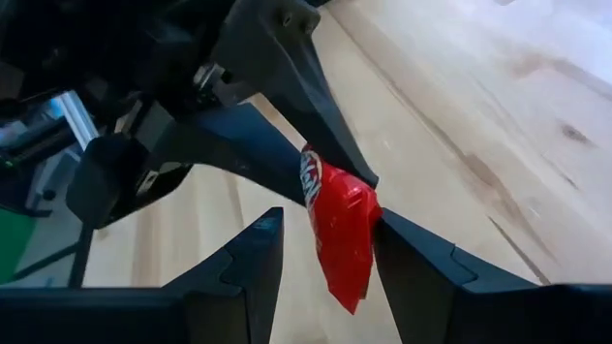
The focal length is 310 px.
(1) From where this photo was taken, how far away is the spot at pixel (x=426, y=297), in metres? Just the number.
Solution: 0.072
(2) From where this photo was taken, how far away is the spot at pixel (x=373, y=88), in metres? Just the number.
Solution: 0.323
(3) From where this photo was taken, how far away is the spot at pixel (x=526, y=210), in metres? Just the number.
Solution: 0.202
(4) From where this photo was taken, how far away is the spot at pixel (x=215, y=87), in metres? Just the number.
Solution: 0.137
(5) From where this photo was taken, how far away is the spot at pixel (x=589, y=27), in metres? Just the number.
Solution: 0.266
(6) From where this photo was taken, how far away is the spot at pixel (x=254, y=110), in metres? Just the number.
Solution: 0.152
